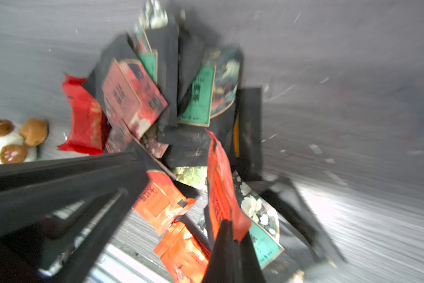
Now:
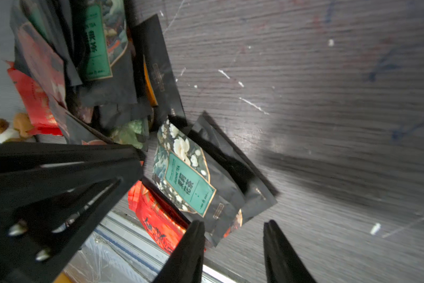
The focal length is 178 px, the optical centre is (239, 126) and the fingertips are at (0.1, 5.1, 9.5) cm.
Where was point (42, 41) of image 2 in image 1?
[148, 81]
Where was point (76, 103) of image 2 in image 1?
[147, 136]
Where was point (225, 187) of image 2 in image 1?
[295, 248]
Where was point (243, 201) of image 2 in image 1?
[311, 262]
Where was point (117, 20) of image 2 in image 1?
[226, 83]
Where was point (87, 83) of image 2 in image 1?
[178, 125]
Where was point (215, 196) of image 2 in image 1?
[281, 254]
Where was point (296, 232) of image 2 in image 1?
out of view
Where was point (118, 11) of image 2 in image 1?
[230, 77]
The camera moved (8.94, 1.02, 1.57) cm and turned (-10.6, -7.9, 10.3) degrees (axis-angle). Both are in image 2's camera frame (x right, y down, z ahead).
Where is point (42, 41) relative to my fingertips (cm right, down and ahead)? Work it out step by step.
In image 1: (148, 81)
Lens distortion: small
With the camera's turn undone = (148, 81) rotated by (10.6, 7.9, -10.3) degrees = (164, 63)
Shift in x = 164 - 42 = 122 px
Pixels from centre = 164 - 239 = -75 px
Depth = (focal length · move right - pixels from centre · move ahead) / shift = (178 · 8.94 - (-75) · 1.57) / 122 = (1591.32 - (-117.75)) / 122 = 1709.07 / 122 = 14.0 cm
Right of the camera ≈ -15.6 cm
Down from the camera ≈ -6.3 cm
From the fingertips = (right, down, depth) - fingertips = (-15.6, -6.3, 14.0) - (0.1, 5.1, 9.5) = (-15.7, -11.4, 4.5) cm
Between the fingers? no
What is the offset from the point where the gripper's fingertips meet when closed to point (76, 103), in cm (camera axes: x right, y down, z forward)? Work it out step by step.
In image 1: (147, 136)
Lens distortion: small
With the camera's turn undone = (147, 136) rotated by (10.6, 7.9, -10.3) degrees = (176, 117)
Shift in x = 176 - 76 = 100 px
Pixels from centre = 176 - 239 = -63 px
Depth = (focal length · move right - pixels from centre · move ahead) / shift = (178 · 8.94 - (-63) · 1.57) / 100 = (1591.32 - (-98.91)) / 100 = 1690.23 / 100 = 16.9 cm
Right of the camera ≈ -15.5 cm
Down from the camera ≈ -2.0 cm
From the fingertips = (right, down, depth) - fingertips = (-15.5, -2.0, 16.9) - (0.1, 5.1, 9.5) = (-15.6, -7.1, 7.4) cm
Between the fingers? no
